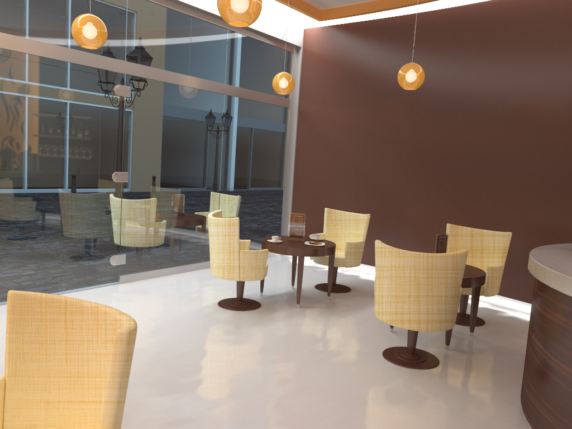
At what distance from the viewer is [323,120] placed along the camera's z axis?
8038 millimetres

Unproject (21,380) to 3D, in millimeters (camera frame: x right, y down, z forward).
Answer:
(-1079, 676, 2021)

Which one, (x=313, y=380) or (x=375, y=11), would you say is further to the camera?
(x=375, y=11)

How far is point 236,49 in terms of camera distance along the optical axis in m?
7.14

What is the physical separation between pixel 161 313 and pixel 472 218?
13.5ft

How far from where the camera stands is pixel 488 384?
12.6 feet

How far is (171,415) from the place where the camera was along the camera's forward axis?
3.08 m

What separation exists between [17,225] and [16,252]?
27cm

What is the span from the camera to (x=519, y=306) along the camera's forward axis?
6.17 meters

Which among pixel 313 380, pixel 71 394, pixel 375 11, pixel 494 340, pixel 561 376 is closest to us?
pixel 71 394

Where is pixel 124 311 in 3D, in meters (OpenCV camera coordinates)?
(-1.64, 0.98, 5.01)

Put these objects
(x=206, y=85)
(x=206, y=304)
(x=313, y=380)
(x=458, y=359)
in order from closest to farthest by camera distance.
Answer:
1. (x=313, y=380)
2. (x=458, y=359)
3. (x=206, y=304)
4. (x=206, y=85)

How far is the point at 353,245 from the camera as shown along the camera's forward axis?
612 centimetres

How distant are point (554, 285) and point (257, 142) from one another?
554cm

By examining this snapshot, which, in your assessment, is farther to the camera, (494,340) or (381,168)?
(381,168)

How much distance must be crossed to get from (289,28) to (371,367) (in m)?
5.75

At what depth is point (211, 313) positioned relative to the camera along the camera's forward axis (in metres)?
5.12

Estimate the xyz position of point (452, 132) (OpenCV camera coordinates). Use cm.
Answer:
(224, -110, 668)

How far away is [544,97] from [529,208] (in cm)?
131

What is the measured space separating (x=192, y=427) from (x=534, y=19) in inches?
228

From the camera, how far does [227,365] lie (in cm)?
387

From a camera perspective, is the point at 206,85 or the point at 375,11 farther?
the point at 375,11

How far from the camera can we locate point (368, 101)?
296 inches
